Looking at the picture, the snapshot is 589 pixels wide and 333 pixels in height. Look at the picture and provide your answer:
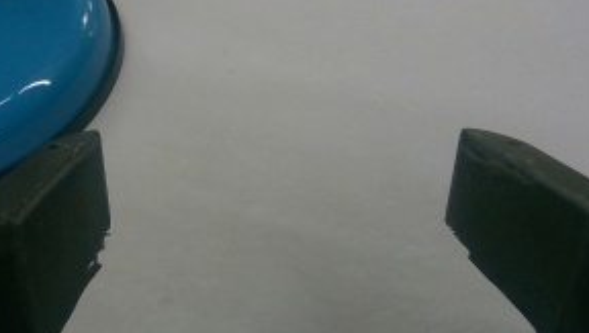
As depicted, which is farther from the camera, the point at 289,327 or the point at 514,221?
the point at 289,327

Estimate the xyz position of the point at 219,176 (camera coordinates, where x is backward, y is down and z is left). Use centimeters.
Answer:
(-16.3, 0.4, 2.8)

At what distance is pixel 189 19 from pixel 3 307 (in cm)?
16.9

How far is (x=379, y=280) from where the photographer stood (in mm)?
146

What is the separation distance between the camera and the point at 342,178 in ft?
0.539

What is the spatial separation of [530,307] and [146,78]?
161 mm

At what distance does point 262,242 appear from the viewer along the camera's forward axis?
0.151 metres

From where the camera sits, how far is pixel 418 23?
0.207m

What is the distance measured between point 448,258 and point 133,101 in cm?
13.3

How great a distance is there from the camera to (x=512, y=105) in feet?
0.603

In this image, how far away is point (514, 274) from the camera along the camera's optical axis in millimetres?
85

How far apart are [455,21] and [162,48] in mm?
133

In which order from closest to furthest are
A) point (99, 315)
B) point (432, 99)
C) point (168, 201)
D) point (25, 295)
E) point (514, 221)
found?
point (25, 295) < point (514, 221) < point (99, 315) < point (168, 201) < point (432, 99)

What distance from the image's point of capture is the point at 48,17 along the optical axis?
17.1cm

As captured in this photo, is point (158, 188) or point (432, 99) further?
point (432, 99)

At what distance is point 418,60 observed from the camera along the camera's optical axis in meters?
0.195

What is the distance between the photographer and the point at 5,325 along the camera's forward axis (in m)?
0.065

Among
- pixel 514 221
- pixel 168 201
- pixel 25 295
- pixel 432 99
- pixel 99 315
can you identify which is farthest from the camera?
pixel 432 99

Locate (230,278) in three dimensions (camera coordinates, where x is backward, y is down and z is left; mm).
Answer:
(-144, 36, 21)

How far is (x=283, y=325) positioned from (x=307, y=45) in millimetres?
119

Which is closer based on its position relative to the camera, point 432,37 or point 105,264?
point 105,264

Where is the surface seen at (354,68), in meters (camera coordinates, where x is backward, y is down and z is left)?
(-0.192, -0.042, -0.025)

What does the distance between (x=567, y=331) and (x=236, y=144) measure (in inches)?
4.73
